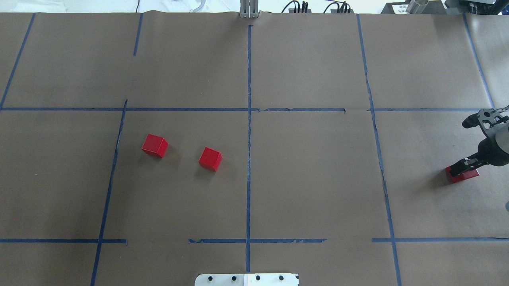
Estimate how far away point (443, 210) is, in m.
0.790
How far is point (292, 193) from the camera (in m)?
0.802
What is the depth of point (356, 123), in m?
0.889
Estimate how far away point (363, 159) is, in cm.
84.5
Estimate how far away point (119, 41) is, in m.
0.986
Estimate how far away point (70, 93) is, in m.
0.907
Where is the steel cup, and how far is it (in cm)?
(414, 6), 107.5 cm
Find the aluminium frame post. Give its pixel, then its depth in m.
(248, 8), 0.992 m
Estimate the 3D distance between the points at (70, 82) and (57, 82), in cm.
4.3
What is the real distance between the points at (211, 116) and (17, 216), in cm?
60.2
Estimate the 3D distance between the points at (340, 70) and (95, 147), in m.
0.831
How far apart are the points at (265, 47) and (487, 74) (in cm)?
76.3
